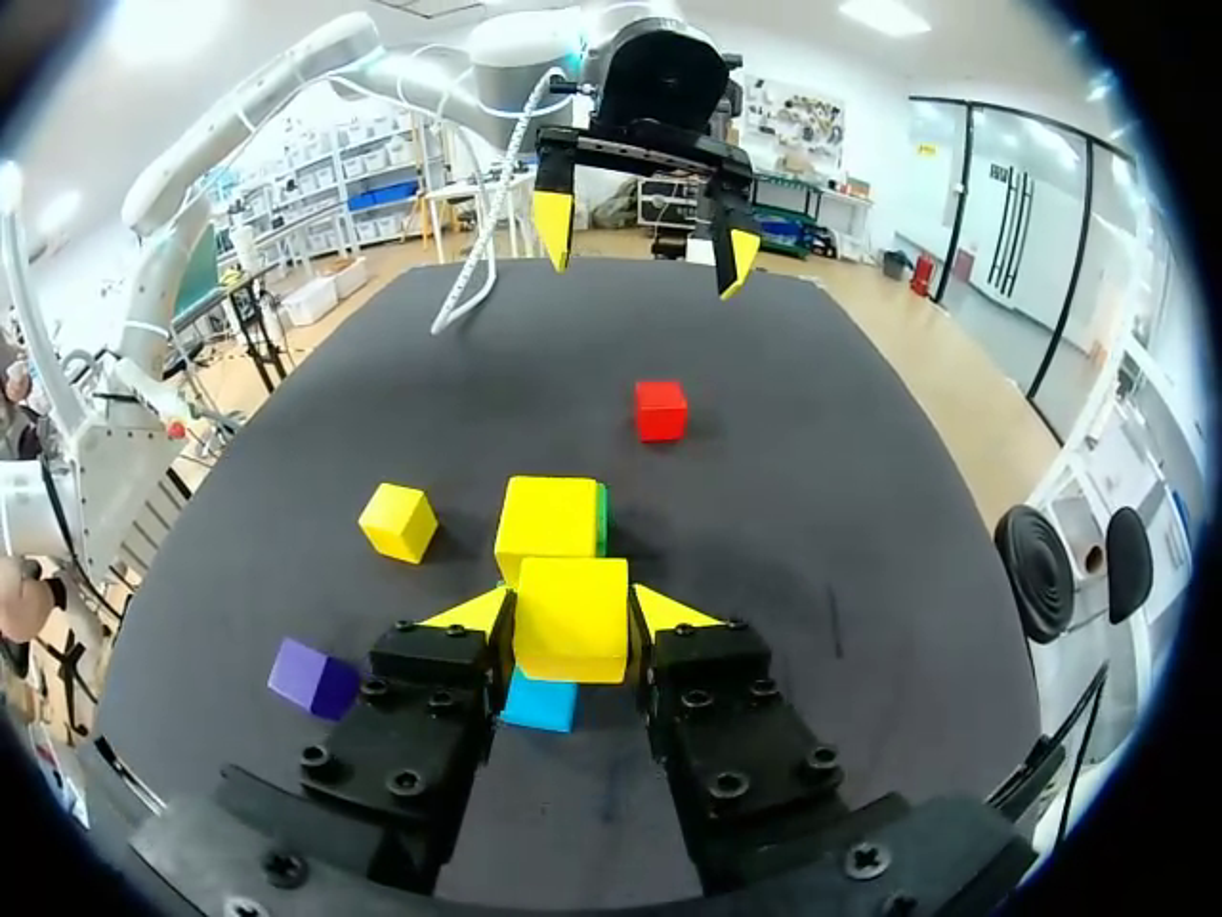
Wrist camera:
the red cube @ x=659, y=400 - width - 1.3 in
farther item, the yellow cube @ x=396, y=520 vs the red cube @ x=659, y=400 - The red cube
